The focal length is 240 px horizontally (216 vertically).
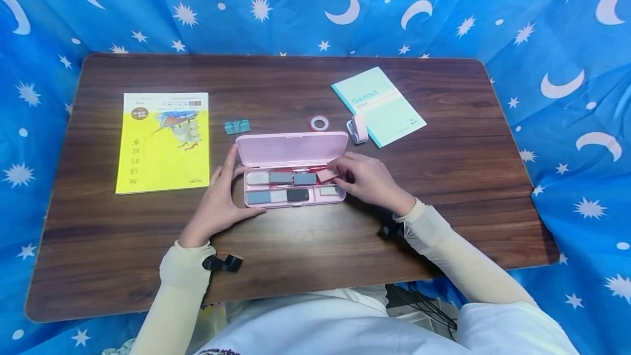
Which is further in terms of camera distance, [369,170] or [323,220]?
[323,220]

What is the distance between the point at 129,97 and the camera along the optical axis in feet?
1.646

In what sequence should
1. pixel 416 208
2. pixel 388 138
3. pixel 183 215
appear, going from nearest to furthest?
pixel 416 208 → pixel 183 215 → pixel 388 138

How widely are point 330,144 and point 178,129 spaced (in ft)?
1.054

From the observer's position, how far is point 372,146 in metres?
0.539

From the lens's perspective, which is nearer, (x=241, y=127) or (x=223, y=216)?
(x=223, y=216)

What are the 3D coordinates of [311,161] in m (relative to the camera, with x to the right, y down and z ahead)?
(-0.002, -0.035, 0.495)

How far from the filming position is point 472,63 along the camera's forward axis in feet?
2.152

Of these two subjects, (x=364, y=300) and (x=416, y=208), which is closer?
(x=416, y=208)

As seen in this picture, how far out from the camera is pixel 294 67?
596 millimetres

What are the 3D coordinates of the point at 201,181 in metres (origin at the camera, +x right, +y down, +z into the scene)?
(-0.219, 0.010, 0.469)

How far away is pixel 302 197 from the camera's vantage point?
1.570ft

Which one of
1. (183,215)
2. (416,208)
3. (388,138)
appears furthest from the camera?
(388,138)

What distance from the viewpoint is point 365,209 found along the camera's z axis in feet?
1.610

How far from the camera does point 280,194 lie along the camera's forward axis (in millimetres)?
473

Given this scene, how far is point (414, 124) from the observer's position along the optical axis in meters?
0.562

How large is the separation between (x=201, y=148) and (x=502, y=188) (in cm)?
66.8

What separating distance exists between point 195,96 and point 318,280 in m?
0.499

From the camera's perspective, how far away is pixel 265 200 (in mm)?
470

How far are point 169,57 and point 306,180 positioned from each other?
48.1 centimetres

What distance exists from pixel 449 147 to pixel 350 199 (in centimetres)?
28.7

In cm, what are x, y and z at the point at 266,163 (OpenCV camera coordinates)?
(-9.1, -3.0, 47.8)

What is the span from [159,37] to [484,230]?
84.9 cm
